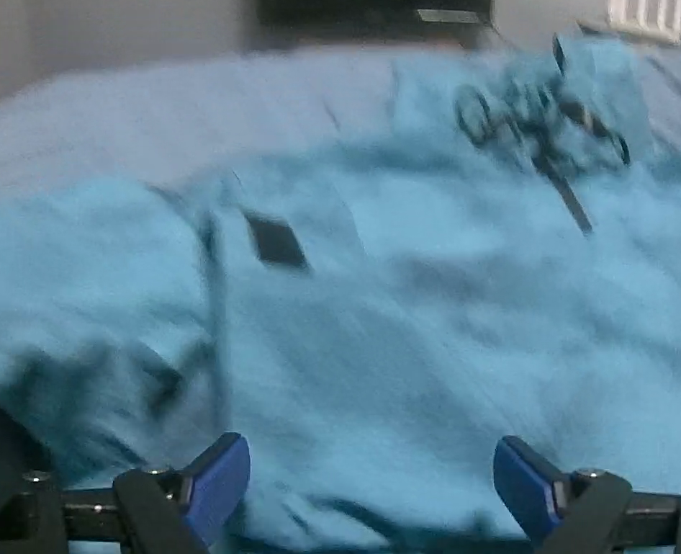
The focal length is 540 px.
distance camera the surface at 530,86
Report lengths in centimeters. 54.3
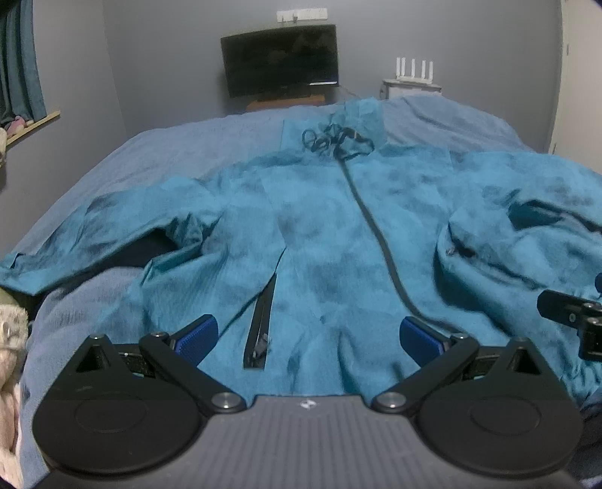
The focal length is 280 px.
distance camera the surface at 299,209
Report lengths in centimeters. 50.5
